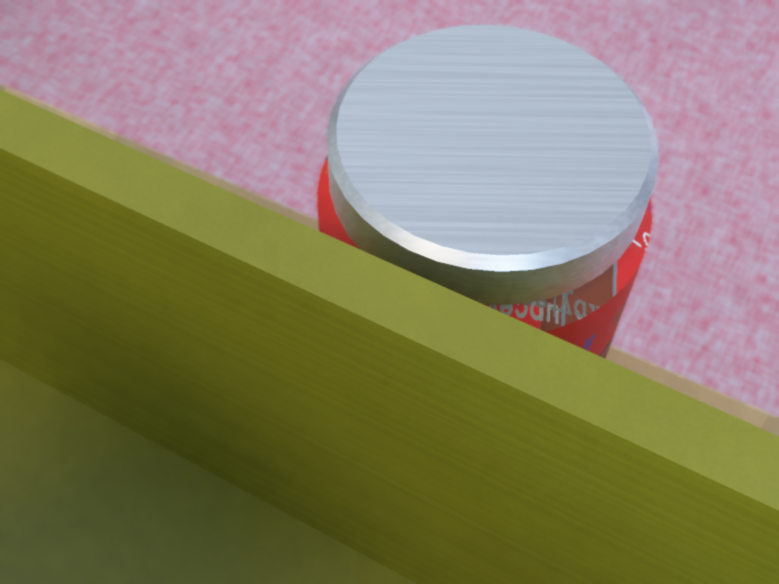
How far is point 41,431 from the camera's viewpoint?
28.1 centimetres

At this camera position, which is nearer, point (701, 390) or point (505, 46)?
point (505, 46)

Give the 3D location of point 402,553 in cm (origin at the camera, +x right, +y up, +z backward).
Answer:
(0.3, -6.5, -24.5)

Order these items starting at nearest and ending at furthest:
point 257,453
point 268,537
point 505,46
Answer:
point 505,46, point 257,453, point 268,537

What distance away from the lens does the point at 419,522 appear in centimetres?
22.3

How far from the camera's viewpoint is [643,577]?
0.611 feet

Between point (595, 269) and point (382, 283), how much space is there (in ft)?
0.146

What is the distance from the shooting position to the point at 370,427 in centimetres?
19.7

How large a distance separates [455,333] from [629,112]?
2.60 inches

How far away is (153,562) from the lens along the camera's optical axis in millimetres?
260

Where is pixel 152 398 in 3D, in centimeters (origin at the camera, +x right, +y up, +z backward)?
(-6.0, -2.7, -25.1)

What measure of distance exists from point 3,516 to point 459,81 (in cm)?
17.0

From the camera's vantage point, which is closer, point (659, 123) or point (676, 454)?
point (676, 454)

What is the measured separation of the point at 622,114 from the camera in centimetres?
19.7

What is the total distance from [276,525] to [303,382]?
84 mm

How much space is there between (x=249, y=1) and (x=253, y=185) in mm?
411

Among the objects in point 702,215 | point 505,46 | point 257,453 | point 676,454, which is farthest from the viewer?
point 702,215

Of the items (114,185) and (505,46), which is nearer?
(114,185)

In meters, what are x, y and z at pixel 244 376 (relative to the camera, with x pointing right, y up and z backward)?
(-0.031, -0.018, -0.209)

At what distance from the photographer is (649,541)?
0.174 metres

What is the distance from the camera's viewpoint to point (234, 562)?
0.260 meters

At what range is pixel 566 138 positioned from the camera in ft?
0.632

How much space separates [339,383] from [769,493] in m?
0.079
